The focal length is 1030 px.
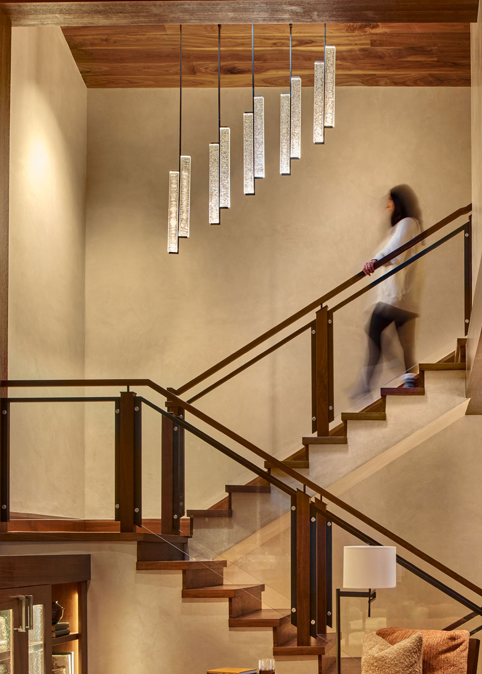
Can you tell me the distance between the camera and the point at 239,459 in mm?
6716

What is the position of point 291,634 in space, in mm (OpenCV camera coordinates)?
(319, 1890, 6455)

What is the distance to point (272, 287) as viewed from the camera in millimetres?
9586

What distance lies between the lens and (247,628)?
6.49 meters

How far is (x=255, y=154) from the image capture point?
6.75 meters

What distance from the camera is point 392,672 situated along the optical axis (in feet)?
19.0

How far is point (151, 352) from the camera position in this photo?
954cm

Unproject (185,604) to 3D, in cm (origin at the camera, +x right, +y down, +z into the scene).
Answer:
(-36, 173, 656)

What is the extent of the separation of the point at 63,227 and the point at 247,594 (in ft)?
12.4

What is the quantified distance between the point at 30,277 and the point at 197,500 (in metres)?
2.29

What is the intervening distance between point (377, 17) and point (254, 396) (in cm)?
386

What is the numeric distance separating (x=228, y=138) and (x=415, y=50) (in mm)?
2745

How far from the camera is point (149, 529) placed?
6.64 metres

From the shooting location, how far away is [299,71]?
9363mm

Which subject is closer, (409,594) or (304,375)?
(409,594)

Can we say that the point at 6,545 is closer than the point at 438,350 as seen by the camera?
Yes

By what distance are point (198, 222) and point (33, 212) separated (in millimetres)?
2159

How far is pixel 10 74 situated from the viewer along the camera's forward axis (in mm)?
6979

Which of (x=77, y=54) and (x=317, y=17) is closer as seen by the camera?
(x=317, y=17)

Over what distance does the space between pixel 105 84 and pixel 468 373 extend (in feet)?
14.5

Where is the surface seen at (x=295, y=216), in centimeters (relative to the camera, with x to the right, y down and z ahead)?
(50, -111, 963)
